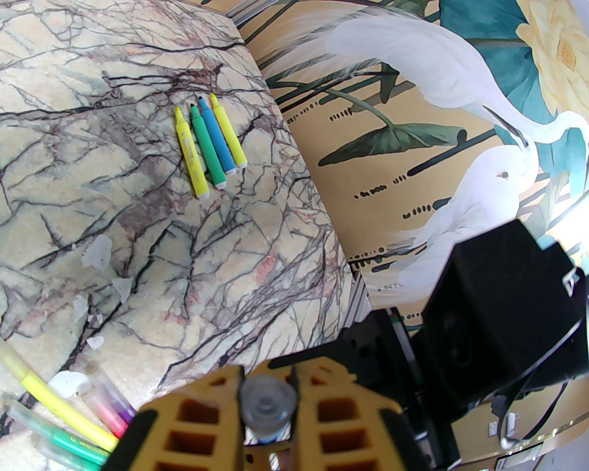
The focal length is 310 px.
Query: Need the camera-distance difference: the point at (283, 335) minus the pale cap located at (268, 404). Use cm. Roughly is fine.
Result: 34 centimeters.
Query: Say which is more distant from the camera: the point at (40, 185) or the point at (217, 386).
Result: The point at (40, 185).
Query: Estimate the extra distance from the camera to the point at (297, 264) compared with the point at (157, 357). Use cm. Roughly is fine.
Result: 26 centimeters.
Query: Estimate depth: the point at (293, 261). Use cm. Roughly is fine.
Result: 49 centimeters.
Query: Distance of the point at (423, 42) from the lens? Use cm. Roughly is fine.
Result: 51 centimeters.
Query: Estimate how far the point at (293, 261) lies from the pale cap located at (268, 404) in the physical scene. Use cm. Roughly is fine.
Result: 43 centimeters.
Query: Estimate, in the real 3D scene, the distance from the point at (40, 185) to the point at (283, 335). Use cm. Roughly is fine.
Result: 35 centimeters.
